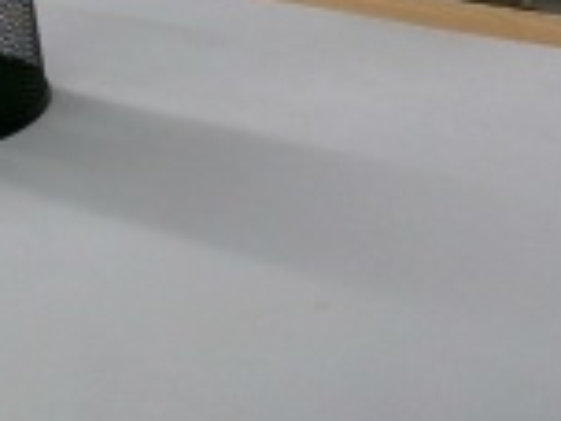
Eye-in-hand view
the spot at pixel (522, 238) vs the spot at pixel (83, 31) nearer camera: The spot at pixel (522, 238).
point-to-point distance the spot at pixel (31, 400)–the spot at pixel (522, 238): 16.4 cm.
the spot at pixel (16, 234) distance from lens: 27.7 cm.
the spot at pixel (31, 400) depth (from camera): 21.6 cm.
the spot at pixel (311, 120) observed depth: 34.1 cm.
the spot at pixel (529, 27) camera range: 47.1 cm.
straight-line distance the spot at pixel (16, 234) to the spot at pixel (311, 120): 13.2 cm.
